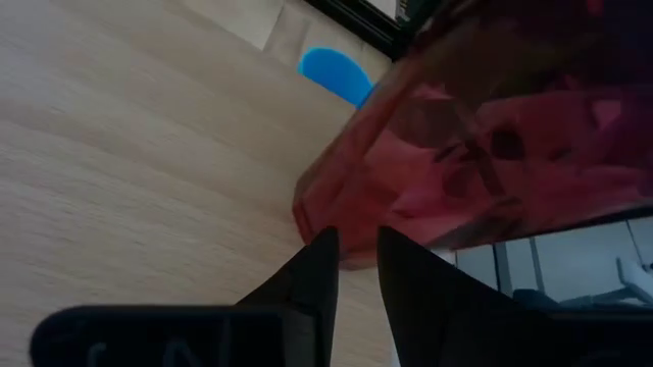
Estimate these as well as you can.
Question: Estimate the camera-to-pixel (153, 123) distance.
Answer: 6.5 inches.

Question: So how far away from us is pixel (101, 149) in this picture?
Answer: 5.8 inches.

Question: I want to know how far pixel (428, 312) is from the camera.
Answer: 2.5 inches.

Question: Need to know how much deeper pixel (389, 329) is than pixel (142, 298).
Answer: 2.4 inches.

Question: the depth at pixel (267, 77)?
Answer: 8.9 inches.

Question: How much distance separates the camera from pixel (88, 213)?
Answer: 5.4 inches.

